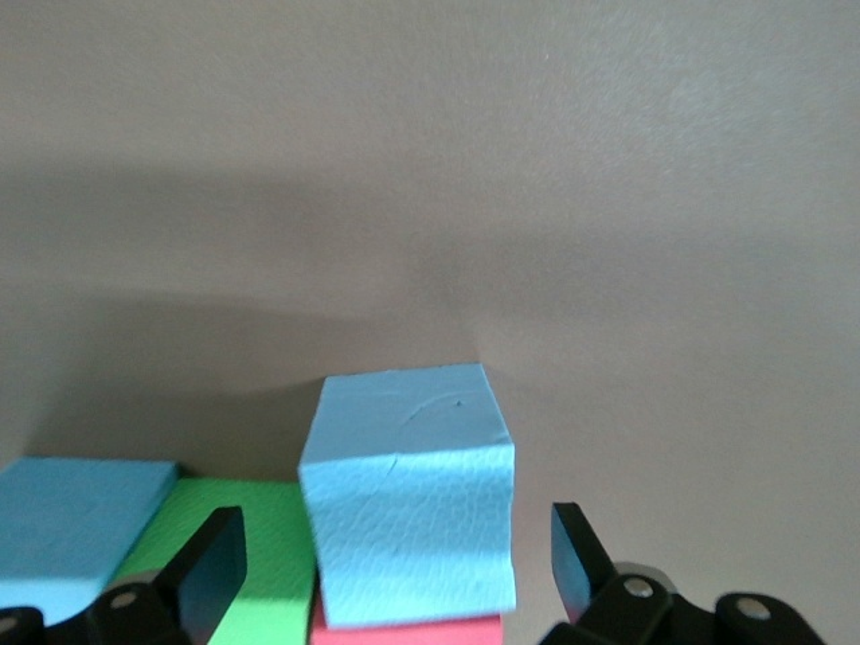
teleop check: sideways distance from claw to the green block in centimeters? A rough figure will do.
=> From here, 4 cm left.
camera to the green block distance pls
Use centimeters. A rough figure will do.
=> About 16 cm.
